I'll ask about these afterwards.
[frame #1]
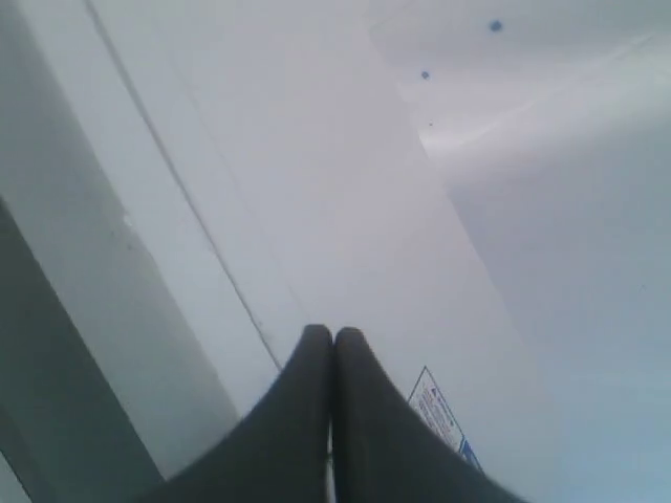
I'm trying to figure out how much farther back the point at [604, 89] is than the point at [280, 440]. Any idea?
37.8 centimetres

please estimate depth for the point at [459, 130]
50.8 centimetres

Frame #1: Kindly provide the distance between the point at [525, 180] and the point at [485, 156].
4.4 centimetres

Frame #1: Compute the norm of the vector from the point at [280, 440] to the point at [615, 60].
47.8 centimetres

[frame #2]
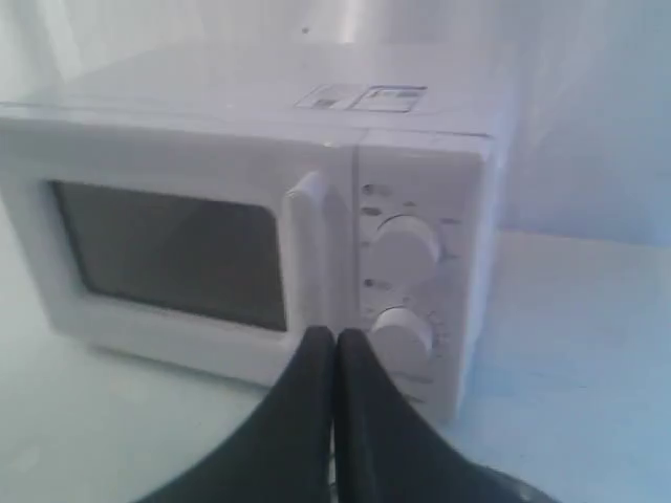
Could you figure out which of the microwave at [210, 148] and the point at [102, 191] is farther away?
The point at [102, 191]

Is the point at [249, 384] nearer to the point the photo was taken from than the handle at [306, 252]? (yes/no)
No

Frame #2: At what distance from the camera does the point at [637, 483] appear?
35.4 centimetres

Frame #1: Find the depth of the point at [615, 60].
44.3 centimetres

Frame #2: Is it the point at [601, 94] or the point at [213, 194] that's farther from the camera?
The point at [601, 94]

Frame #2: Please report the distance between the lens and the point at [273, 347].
43.1 centimetres

